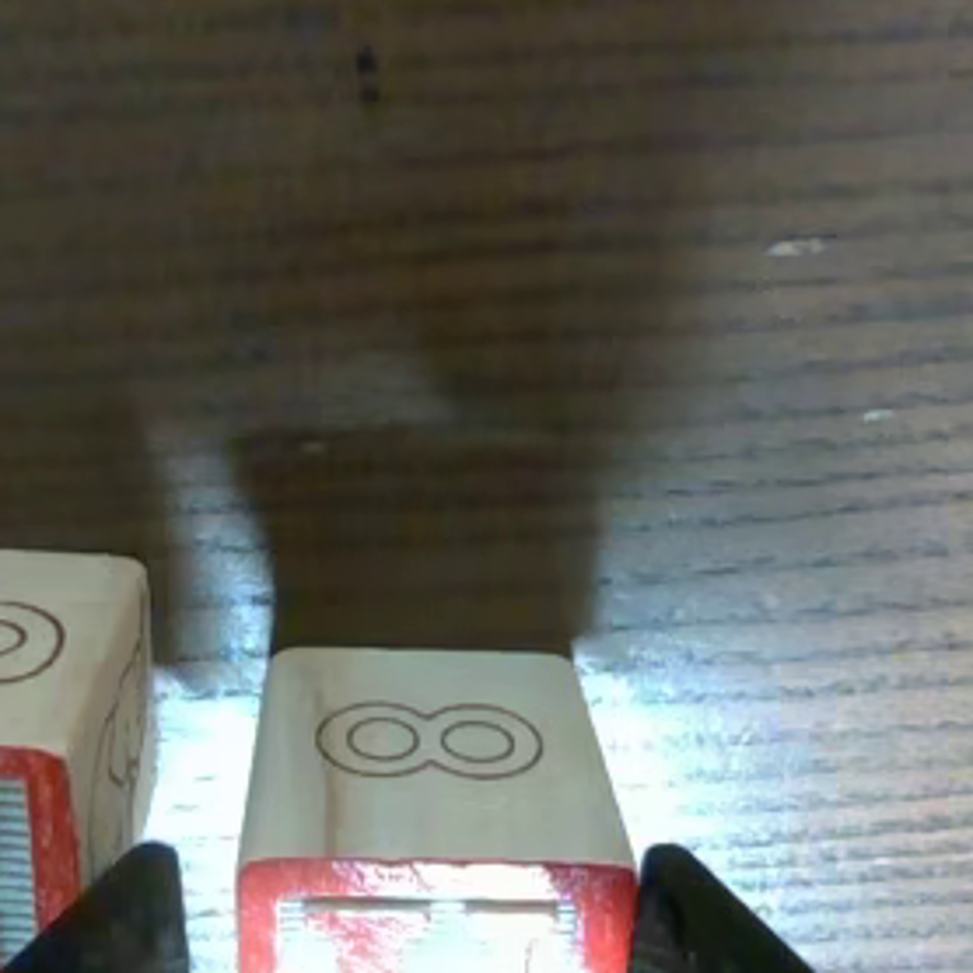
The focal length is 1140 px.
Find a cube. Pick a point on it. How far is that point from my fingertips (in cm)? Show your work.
Where the fingertips would meet: pixel (386, 911), depth ≈ 9.5 cm
Cube: pixel (439, 880), depth ≈ 8.1 cm
Forward = object depth - fingertip depth = 8.1 - 9.5 = -1.4 cm
Right of the fingertips ≈ 0.4 cm
Down from the fingertips ≈ -0.7 cm
Straight-line distance = √(forward² + right² + down²) = √((-1.4)² + 0.4² + (-0.7)²) = 1.6 cm
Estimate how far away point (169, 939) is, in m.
0.09
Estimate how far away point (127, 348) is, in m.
0.10
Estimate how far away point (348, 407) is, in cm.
10.0
